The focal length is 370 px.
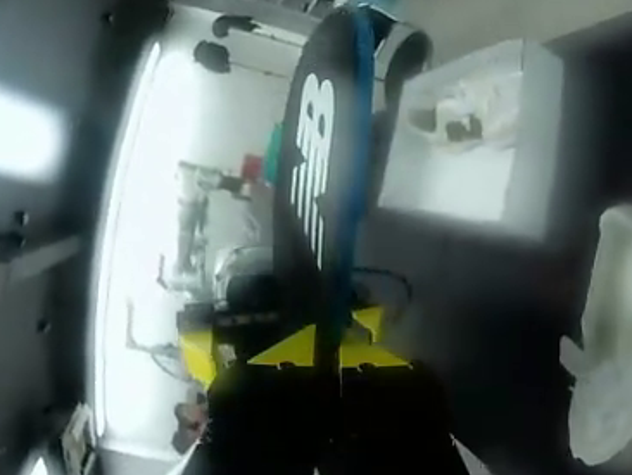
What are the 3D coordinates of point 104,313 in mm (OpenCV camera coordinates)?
(-2894, 1120, 4353)

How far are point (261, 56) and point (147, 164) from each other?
2024 mm

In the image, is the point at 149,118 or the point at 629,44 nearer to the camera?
the point at 629,44

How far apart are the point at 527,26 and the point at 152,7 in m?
4.55

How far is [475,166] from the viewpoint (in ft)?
1.64

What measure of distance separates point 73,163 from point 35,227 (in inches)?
40.35

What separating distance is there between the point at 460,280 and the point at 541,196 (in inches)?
9.24

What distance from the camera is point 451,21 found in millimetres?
2029

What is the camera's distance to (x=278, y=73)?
4323 mm

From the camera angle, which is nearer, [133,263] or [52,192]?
[52,192]

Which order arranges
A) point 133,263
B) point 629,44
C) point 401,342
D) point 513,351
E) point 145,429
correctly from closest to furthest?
point 629,44
point 513,351
point 401,342
point 133,263
point 145,429

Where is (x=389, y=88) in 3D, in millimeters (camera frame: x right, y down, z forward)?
(336, -676, 1549)

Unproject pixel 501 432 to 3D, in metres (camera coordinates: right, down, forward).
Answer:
(0.273, 0.307, 0.447)

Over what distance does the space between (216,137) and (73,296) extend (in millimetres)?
3018

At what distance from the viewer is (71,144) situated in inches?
150.38

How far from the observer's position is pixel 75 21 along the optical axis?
272.8 centimetres

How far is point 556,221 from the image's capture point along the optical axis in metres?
0.43

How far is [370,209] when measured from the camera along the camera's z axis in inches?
41.39

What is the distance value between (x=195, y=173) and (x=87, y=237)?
357.0 centimetres

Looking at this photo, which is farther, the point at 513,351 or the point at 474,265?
the point at 474,265

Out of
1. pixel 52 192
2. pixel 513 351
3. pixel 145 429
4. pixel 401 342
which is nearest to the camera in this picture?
pixel 513 351

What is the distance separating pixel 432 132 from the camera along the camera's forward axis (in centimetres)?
63.3

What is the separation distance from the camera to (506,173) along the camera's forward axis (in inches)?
16.89
